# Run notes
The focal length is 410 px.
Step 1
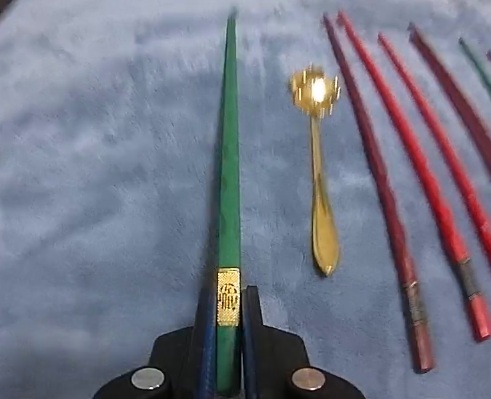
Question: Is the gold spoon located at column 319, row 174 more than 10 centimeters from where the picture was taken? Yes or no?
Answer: yes

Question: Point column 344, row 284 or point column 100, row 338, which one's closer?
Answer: point column 100, row 338

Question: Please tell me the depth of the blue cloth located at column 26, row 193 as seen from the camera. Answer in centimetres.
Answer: ~16.3 centimeters

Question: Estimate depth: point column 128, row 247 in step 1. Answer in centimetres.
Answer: ~16.0 centimeters

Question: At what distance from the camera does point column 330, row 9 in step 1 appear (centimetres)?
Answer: ~28.7 centimeters

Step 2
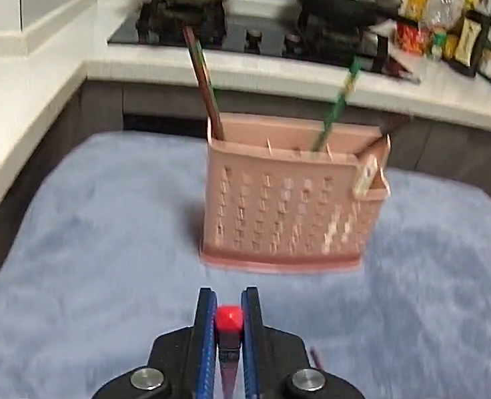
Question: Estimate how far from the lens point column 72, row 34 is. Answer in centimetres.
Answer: ~87.4 centimeters

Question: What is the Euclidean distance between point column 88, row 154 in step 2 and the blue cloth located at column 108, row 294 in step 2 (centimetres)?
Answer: ~27.5 centimeters

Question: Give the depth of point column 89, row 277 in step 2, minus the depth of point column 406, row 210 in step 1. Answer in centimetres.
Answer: 19.9 centimeters

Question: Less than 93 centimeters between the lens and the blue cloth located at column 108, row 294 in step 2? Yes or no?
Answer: yes

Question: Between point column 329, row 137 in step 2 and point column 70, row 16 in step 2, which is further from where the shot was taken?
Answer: point column 70, row 16 in step 2

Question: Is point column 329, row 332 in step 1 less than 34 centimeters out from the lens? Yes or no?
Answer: yes

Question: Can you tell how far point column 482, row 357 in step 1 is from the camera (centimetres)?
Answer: ~15.4 centimeters

